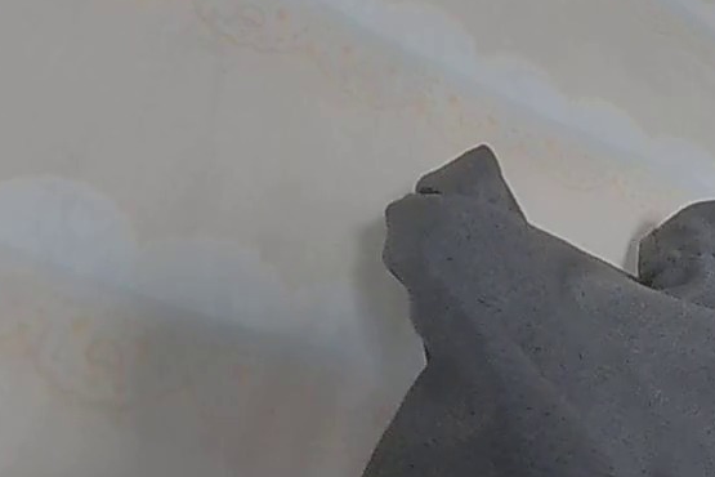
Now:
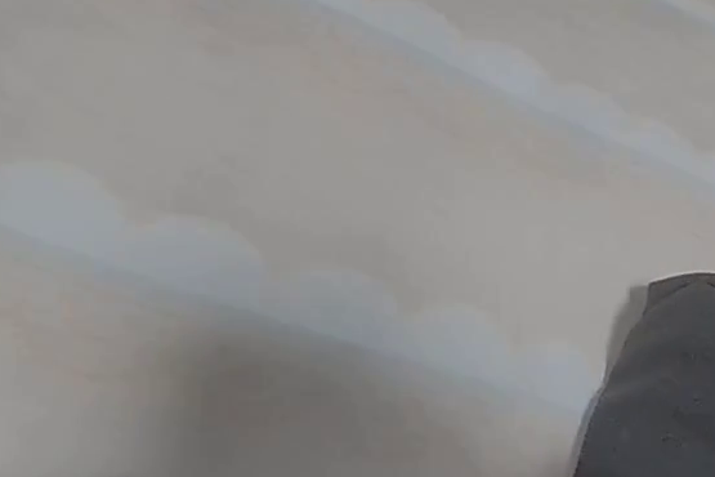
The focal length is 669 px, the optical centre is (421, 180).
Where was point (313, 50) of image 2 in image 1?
out of view
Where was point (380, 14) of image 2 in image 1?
out of view
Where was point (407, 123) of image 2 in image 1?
out of view
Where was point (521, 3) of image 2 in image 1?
out of view
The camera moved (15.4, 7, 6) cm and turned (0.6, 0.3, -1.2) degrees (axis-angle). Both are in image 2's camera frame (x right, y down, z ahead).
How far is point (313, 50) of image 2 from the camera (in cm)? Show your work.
Same point in image 1: out of view, so can't triangulate
Depth ≈ 15.1 cm
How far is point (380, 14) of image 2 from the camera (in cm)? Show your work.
Same point in image 1: out of view, so can't triangulate
Depth ≈ 16.5 cm
